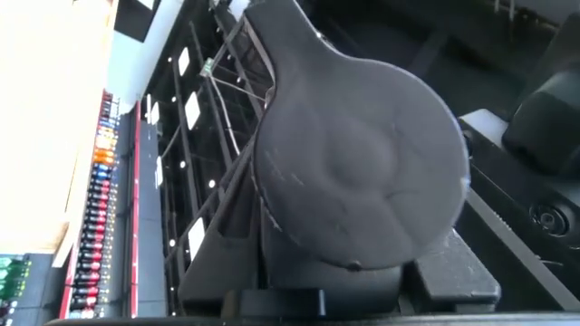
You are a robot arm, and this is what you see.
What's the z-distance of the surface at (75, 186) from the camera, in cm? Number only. 66.6
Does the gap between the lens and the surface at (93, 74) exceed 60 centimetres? yes
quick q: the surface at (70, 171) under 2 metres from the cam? yes
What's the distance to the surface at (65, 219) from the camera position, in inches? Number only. 24.5
